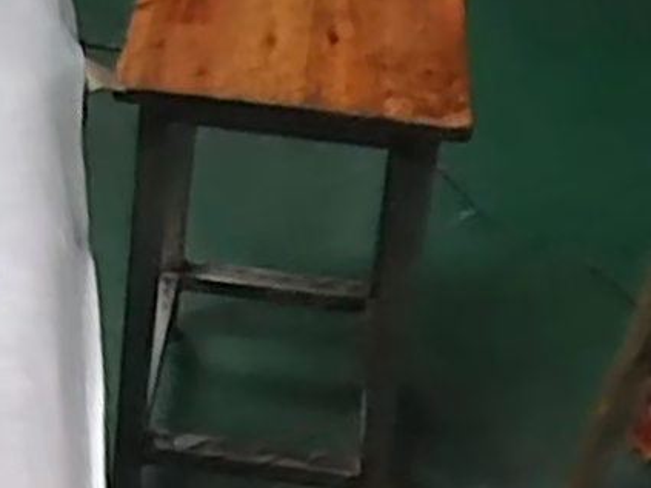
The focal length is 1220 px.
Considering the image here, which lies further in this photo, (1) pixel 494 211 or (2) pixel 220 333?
(1) pixel 494 211

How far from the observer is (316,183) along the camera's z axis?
2.02 metres

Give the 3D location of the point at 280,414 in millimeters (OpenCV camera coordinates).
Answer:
(-57, 219, 1563)

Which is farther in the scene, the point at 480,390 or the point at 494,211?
the point at 494,211

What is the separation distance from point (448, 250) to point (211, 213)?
1.488ft

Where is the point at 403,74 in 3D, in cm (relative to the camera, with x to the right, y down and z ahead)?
(6.8, -14.8, 106.1)

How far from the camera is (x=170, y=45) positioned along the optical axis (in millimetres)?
1051

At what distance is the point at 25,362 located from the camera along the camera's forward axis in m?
0.58

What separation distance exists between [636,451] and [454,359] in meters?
0.25

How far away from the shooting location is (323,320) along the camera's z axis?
5.399ft

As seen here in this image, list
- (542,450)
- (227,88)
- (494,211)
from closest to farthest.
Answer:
1. (227,88)
2. (542,450)
3. (494,211)

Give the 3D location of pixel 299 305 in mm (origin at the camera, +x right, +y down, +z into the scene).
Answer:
(-35, 82, 1623)

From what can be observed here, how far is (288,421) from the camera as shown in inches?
61.73

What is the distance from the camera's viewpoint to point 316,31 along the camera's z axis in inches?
43.39

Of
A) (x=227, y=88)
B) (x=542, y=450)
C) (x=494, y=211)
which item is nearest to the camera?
(x=227, y=88)

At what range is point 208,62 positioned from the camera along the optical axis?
104.5 cm

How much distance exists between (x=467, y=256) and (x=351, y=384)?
9.89 inches

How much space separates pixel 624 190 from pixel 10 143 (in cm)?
138.1

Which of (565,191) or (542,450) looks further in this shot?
(565,191)

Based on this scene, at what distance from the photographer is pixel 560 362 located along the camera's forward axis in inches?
63.02

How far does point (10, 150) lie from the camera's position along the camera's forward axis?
677 mm

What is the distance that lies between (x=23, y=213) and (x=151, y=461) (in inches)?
29.02

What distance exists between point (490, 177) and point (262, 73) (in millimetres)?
870
